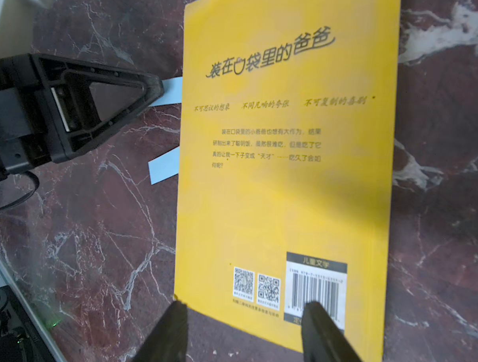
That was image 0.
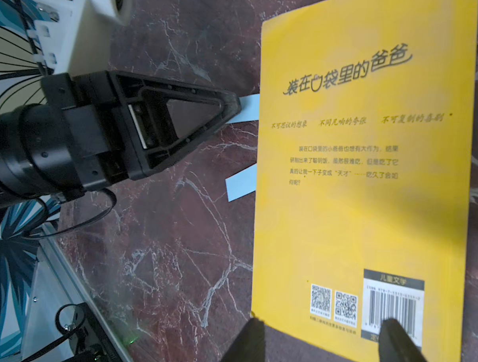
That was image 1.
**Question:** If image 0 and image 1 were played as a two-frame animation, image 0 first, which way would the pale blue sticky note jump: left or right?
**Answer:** right

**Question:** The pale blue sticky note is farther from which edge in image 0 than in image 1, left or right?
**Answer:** right

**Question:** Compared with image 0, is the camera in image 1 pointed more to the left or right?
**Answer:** left

